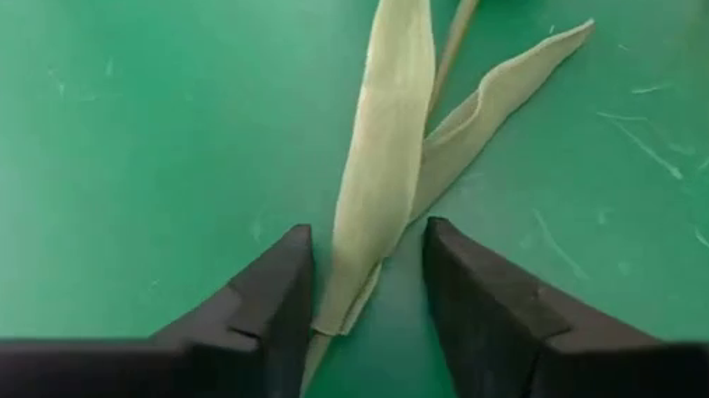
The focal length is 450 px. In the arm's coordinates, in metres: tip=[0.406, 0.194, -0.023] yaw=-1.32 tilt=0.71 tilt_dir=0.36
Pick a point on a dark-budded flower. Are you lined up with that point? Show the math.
Dark-budded flower: at (385, 158)
Where the gripper would land if lowered vertically: (371, 251)
Error right in the image ≈ 0.003 m
Error up in the image ≈ 0.015 m
Image right, in the arm's axes = (cos(yaw), sin(yaw)) = (cos(-1.32), sin(-1.32)) = (0.248, -0.969)
Image up, in the arm's axes = (-sin(yaw), cos(yaw)) = (0.969, 0.248)
Move = error right · image right + error up · image up = 0.003 · (0.248, -0.969) + 0.015 · (0.969, 0.248) = (0.015, 0.001) m
Target = tip + move = (0.406, 0.194) + (0.015, 0.001) = (0.421, 0.195) m
Distance to move = √(0.015² + 0.001²) = 0.015 m
Lined up (within 0.02 m)? 0.015 < 0.02, so yes
